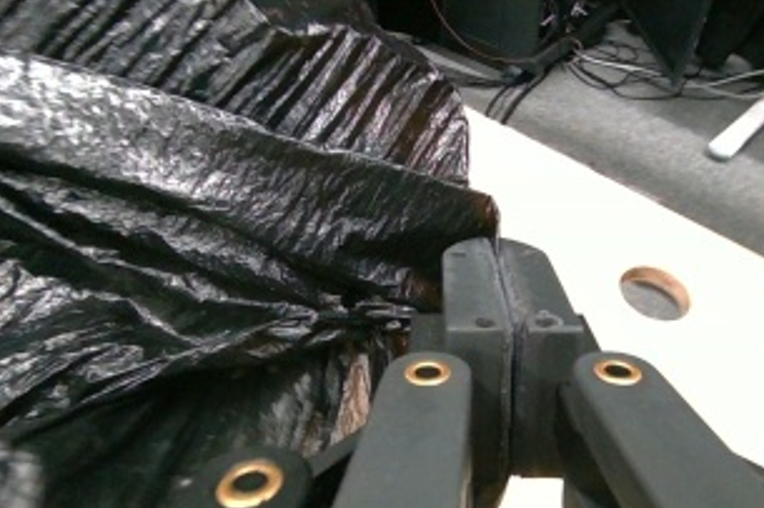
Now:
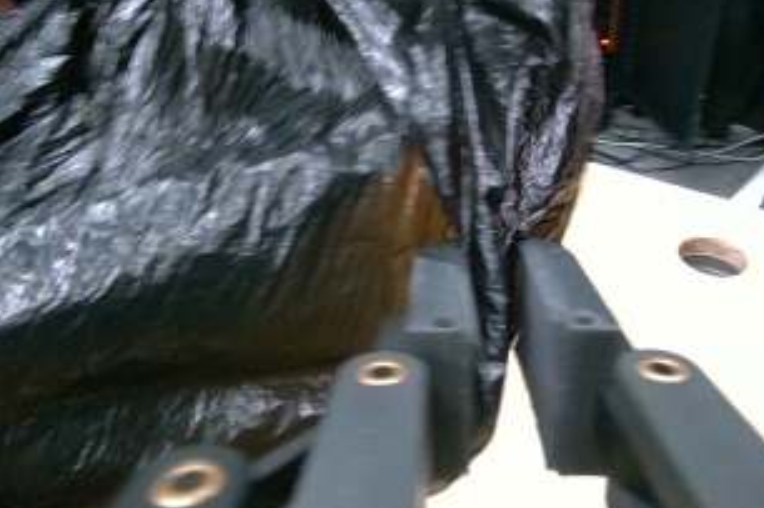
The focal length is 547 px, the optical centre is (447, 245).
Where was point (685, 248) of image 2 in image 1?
[629, 275]
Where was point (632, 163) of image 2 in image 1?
[619, 88]
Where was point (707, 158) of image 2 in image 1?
[696, 91]
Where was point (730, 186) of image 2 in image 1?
[713, 125]
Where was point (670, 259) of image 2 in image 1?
[610, 294]
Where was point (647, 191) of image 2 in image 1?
[606, 197]
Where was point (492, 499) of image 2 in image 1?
out of view
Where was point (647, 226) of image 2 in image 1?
[597, 245]
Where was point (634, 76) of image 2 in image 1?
out of view
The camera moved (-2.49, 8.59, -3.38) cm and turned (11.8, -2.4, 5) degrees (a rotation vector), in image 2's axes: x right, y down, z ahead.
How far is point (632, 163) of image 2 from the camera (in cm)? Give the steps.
Same point in image 1: (619, 88)
Lens distortion: small
Without the rotation = (619, 88) rotated by (-11.8, 2.4, -5) degrees = (628, 188)
Shift in y = 188 - 163 = 25 px
Pixels from centre = 188 - 245 = -57 px
Depth = (focal length · move down - pixels from centre · move ahead) / shift = (547 · 8.59 - (-57) · (-3.38)) / 25 = (4698.73 - 192.66) / 25 = 4506.07 / 25 = 180.2 cm
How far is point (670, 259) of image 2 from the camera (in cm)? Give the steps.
Same point in image 1: (610, 294)
Lens distortion: small
Without the rotation = (610, 294) rotated by (-11.8, 2.4, -5) degrees = (651, 396)
Shift in y = 396 - 259 = 137 px
Pixels from centre = 396 - 245 = 151 px
Depth = (focal length · move down - pixels from centre · move ahead) / shift = (547 · 8.59 - 151 · (-3.38)) / 137 = (4698.73 - (-510.38)) / 137 = 5209.11 / 137 = 38.0 cm
